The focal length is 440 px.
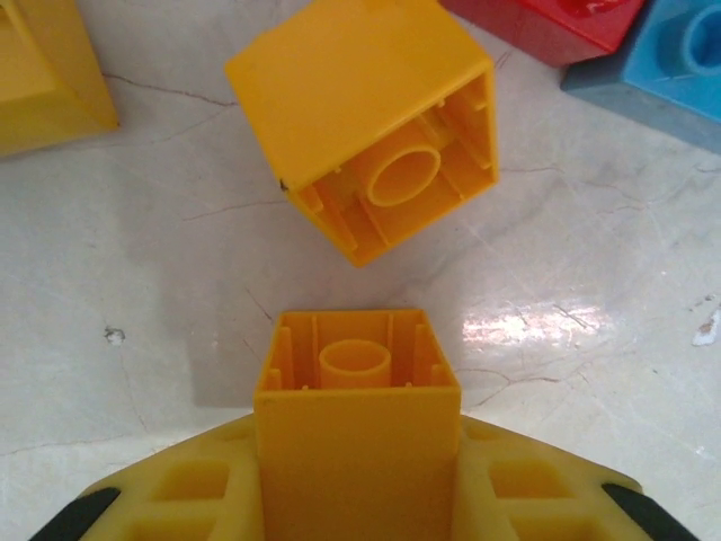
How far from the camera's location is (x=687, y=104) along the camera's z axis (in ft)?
0.226

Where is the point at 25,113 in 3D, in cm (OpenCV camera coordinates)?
(-5.0, -2.4, 6.7)

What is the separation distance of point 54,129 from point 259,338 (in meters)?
0.055

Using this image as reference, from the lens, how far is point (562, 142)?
89mm

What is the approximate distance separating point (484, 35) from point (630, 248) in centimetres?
5.5

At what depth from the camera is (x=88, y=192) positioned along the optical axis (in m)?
0.087

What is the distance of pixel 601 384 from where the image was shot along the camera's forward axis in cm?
10.7

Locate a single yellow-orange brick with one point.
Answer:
(356, 389)

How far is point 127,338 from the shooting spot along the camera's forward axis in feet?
0.318

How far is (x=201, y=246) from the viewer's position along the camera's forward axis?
0.091 metres

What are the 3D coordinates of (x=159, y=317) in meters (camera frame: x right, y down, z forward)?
(-0.042, 0.010, 0.096)

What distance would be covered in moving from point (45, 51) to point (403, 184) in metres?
0.056

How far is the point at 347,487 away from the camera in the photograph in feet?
0.230

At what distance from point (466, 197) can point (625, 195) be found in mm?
39

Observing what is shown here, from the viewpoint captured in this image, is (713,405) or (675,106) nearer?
(675,106)

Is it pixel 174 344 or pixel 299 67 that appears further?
pixel 174 344

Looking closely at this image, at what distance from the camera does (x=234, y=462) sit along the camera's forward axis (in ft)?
0.230

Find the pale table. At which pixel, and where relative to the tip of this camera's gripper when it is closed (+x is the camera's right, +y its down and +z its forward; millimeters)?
(610, 249), offset (55, -40, 4)
